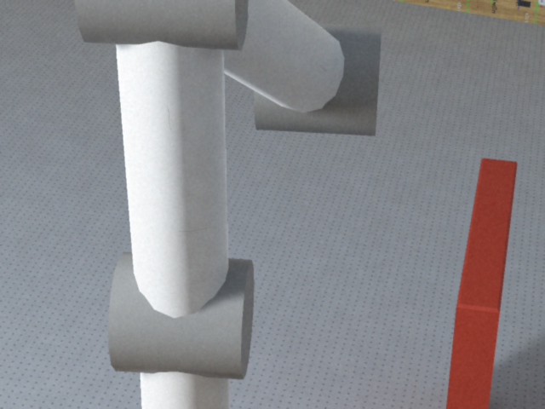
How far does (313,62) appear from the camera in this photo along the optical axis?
85.4 cm

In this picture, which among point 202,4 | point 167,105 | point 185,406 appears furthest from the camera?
point 185,406

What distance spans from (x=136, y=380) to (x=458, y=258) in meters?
0.782

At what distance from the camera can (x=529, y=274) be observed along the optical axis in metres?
2.738

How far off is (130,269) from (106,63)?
286.3 cm

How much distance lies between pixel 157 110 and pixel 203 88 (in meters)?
0.029

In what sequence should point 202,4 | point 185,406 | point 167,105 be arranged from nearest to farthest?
point 202,4 → point 167,105 → point 185,406

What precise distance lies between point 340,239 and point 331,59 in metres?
1.984

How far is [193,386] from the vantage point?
34.05 inches

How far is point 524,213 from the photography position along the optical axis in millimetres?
2959

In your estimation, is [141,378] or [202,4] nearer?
[202,4]

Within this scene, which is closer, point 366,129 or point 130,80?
point 130,80

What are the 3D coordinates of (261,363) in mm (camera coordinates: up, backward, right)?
(-301, -2462, -22)

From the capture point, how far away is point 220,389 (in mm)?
881

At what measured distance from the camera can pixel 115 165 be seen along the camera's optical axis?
3.132m

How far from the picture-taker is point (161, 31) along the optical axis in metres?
0.703

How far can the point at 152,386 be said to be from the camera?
0.874m

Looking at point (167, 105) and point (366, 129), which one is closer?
point (167, 105)

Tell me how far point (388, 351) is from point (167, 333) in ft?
5.585

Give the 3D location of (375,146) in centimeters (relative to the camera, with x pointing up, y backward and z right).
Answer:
(14.5, -323.7, 25.6)

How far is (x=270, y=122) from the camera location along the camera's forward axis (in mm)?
926

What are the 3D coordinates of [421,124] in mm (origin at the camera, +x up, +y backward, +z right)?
(205, -3343, 382)

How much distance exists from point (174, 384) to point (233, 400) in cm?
151.9
